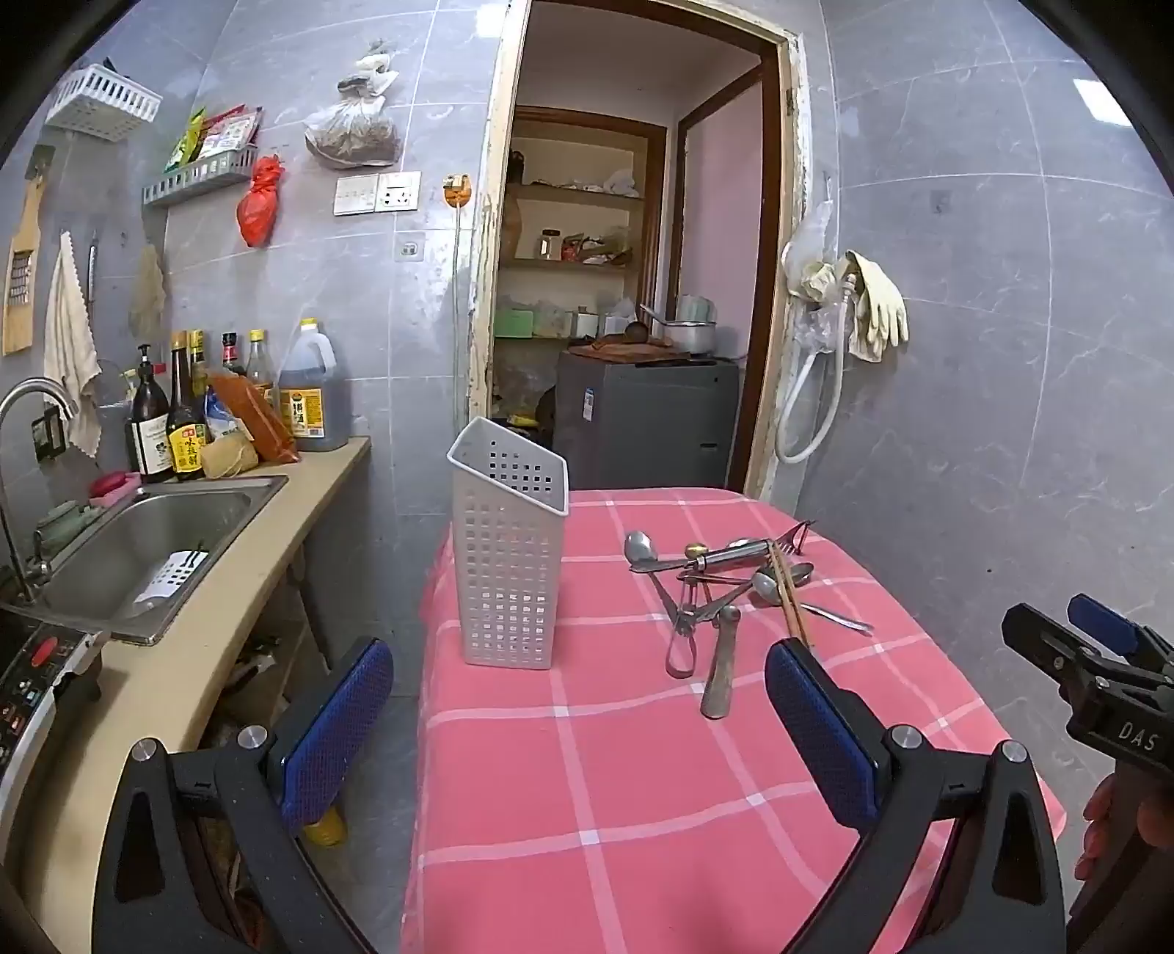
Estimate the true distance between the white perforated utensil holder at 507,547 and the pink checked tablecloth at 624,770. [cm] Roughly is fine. Around 16 centimeters.
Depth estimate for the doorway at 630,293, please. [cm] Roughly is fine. Approximately 207 centimeters.
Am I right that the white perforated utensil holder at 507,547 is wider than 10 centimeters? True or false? False.
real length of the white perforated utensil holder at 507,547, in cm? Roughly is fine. It comes to about 19 centimeters.
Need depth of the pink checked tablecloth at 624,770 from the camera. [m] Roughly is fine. Depth: 0.24 meters.
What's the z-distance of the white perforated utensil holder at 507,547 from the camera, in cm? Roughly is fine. Looks like 29 centimeters.
